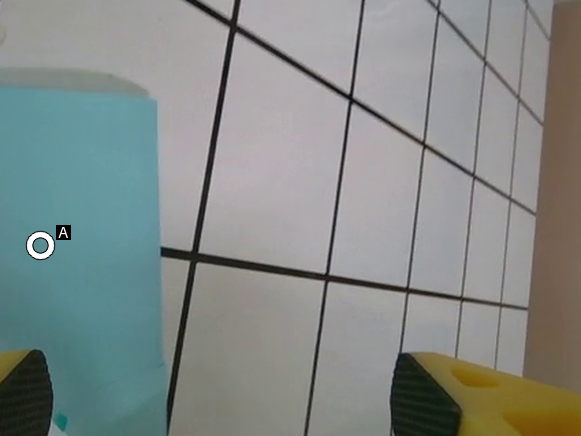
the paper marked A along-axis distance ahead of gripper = 3.0 in
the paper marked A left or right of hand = Left
